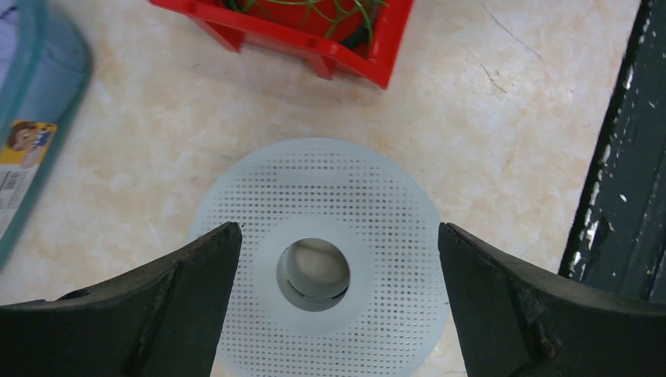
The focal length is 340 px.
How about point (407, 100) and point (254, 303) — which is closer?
point (254, 303)

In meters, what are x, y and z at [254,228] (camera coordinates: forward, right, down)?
(0.249, -0.062, 0.030)

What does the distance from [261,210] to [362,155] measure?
0.084 m

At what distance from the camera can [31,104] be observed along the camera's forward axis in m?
0.273

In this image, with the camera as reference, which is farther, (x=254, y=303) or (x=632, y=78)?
(x=632, y=78)

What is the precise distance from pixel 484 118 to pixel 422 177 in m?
0.073

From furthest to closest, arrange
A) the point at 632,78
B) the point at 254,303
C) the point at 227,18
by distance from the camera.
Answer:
the point at 632,78 → the point at 254,303 → the point at 227,18

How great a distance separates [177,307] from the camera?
0.304ft

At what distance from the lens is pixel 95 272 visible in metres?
0.339

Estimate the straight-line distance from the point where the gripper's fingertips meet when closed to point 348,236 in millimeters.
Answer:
95

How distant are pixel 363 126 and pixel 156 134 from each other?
0.650 ft

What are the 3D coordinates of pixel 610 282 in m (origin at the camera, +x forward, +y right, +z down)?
(0.284, 0.230, 0.079)

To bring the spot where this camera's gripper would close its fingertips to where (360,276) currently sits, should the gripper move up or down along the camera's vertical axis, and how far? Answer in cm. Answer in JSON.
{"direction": "down", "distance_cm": 4.3}

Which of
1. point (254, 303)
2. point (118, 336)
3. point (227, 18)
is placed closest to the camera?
point (118, 336)

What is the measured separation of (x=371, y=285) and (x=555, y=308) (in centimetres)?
18.1

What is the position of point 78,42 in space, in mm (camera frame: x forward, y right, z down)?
(310, -241, -136)

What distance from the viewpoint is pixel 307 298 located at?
273 mm

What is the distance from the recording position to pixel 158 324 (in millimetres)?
83

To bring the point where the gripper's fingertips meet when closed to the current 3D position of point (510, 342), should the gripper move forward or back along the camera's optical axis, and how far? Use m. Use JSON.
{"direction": "back", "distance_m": 0.062}

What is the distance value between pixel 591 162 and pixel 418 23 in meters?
0.189

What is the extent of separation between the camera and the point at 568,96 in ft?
0.928

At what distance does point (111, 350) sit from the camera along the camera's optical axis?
0.067 meters

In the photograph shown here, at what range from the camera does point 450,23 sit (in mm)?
291

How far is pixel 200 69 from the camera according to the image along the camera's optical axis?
317mm

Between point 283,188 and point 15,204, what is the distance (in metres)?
0.268

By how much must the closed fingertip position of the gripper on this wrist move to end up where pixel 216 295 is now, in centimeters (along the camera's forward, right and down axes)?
(-2.8, -4.4, 1.9)

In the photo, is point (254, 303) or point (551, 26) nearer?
point (254, 303)
